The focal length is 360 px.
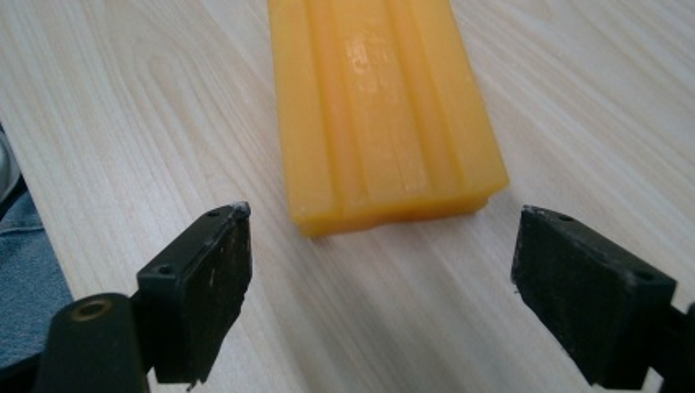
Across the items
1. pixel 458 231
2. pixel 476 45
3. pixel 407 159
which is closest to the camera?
pixel 407 159

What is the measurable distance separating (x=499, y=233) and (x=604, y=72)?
92 mm

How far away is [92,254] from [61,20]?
0.13 metres

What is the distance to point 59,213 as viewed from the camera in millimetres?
148

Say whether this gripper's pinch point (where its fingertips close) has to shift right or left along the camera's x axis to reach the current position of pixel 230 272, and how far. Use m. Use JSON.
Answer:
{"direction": "left", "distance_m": 0.035}

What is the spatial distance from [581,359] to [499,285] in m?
0.07

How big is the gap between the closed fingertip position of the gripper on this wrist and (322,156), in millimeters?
27

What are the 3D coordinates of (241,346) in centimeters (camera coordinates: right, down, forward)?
(-3.9, 5.5, 13.1)

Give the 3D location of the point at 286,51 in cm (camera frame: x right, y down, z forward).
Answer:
(-2.3, -5.4, 13.3)

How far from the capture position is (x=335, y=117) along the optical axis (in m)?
0.12

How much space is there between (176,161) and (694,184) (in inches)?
8.59

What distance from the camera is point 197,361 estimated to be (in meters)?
0.07

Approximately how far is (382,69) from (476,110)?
0.121 ft

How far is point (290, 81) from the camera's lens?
12.9 centimetres

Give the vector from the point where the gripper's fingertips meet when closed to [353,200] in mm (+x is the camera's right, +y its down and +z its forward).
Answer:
(-7, -5, 3)

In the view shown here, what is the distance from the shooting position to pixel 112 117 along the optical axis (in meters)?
0.16

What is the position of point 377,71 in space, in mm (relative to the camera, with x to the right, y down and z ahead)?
(11, -46, 131)

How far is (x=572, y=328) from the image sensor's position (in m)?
0.07

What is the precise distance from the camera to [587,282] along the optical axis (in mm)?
69

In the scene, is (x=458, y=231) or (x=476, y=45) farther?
(x=476, y=45)

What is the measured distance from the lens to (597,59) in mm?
163

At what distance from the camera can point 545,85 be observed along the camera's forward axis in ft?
0.53

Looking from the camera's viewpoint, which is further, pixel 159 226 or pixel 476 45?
pixel 476 45

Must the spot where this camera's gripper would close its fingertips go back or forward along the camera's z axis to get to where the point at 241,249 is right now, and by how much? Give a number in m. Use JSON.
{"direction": "back", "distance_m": 0.027}

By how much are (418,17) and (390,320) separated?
0.12 metres

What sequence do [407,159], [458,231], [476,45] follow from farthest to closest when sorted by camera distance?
[476,45]
[458,231]
[407,159]

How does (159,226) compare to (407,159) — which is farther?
(159,226)
